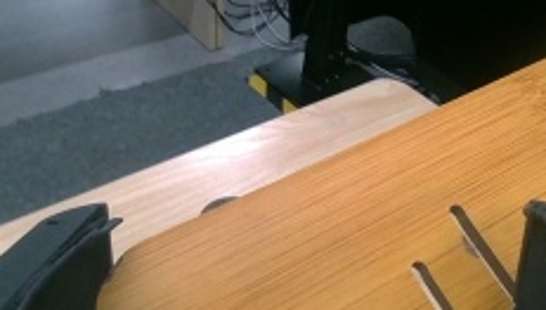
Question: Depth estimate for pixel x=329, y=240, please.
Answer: 0.091 m

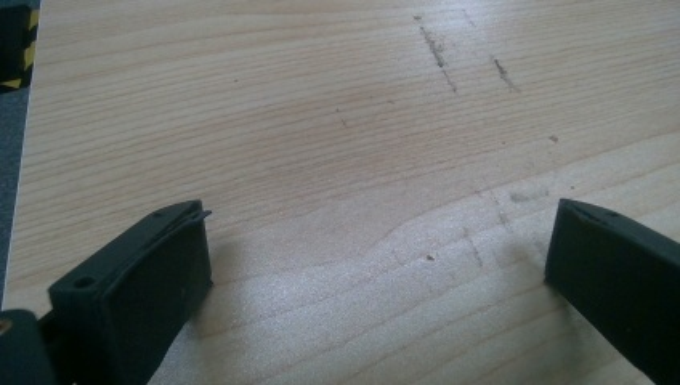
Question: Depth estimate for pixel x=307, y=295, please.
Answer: 0.108 m

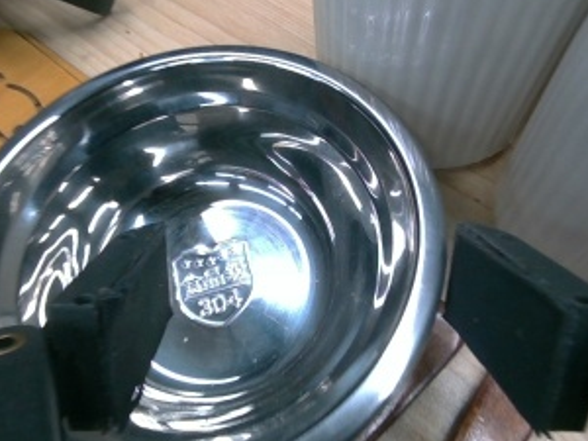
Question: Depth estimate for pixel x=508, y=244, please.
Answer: 0.085 m

